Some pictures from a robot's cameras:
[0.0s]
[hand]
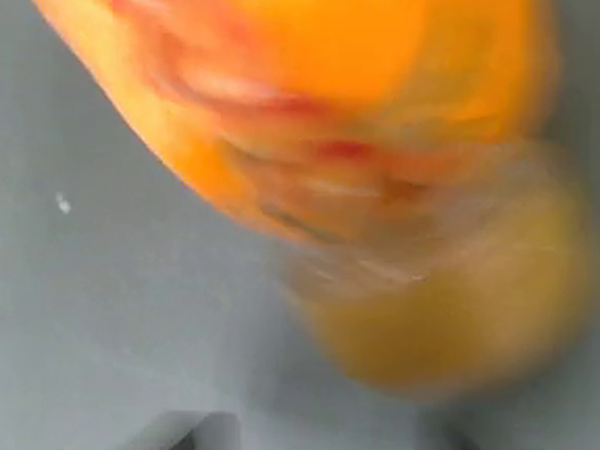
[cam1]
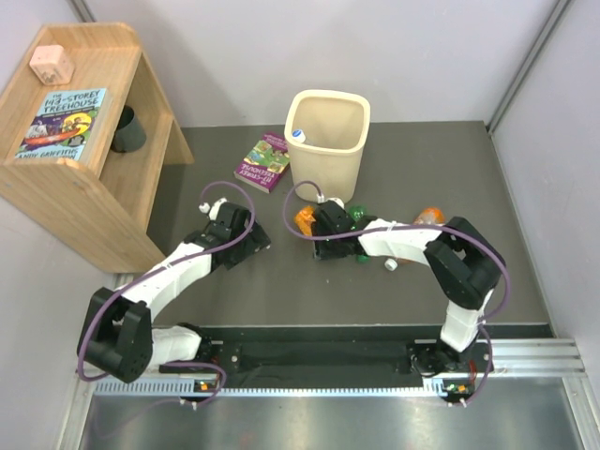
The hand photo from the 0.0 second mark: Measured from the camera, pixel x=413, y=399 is fifteen centimetres away.
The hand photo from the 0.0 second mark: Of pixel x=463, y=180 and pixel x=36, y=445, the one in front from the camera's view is pixel x=463, y=180.
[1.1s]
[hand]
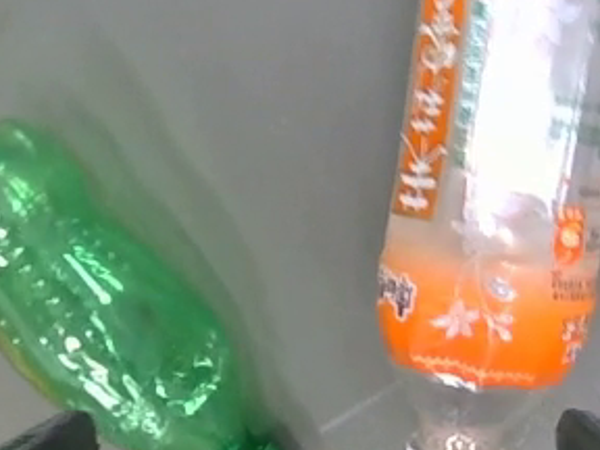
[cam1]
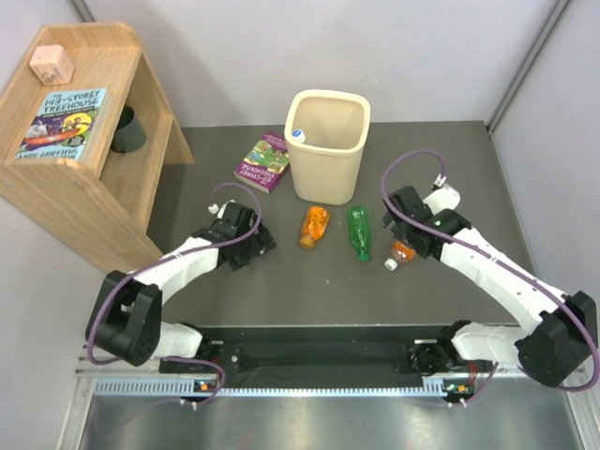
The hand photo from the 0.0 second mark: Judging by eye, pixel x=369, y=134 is nine centimetres from the camera.
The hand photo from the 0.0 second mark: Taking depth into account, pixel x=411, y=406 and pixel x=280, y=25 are nine centimetres apart.
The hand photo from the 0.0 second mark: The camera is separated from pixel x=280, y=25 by nine centimetres.
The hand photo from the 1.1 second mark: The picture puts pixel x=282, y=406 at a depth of thirty centimetres.
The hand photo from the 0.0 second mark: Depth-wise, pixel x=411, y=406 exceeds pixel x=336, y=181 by five centimetres.
